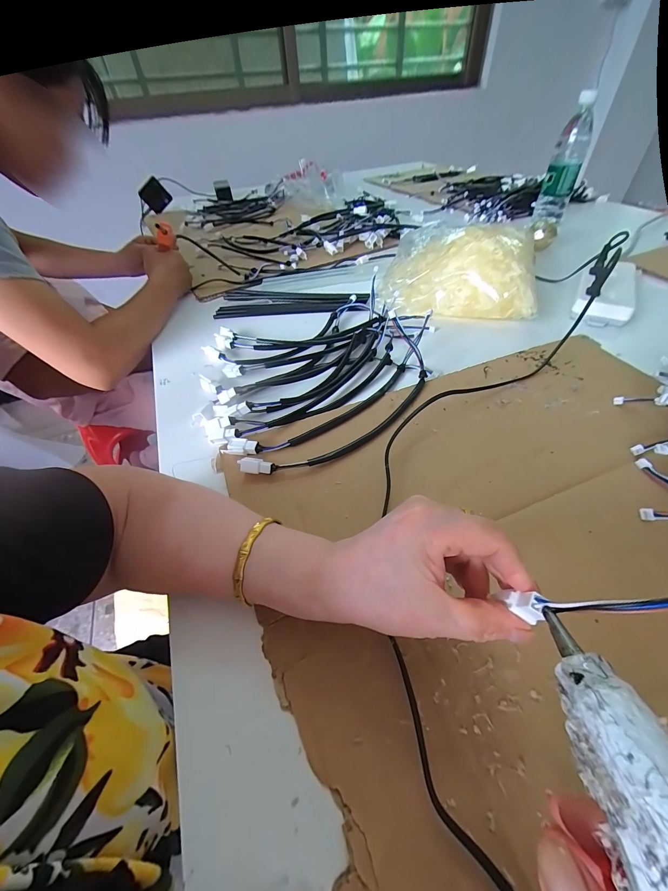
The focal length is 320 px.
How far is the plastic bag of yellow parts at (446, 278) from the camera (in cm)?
52.5
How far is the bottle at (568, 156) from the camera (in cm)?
72.7
